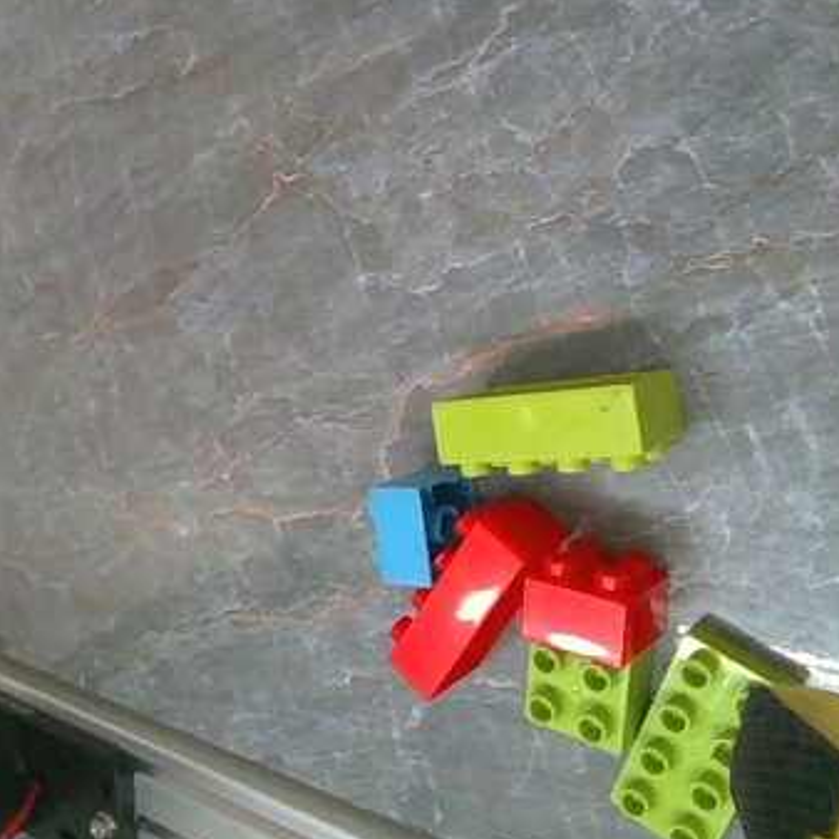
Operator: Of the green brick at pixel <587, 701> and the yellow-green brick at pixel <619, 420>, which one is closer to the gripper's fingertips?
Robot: the yellow-green brick
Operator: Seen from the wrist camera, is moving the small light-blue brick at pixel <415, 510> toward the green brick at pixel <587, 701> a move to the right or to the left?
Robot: right
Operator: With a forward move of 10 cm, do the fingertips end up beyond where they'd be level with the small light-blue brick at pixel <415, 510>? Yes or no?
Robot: no
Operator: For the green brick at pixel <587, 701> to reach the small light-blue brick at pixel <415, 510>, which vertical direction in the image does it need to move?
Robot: up
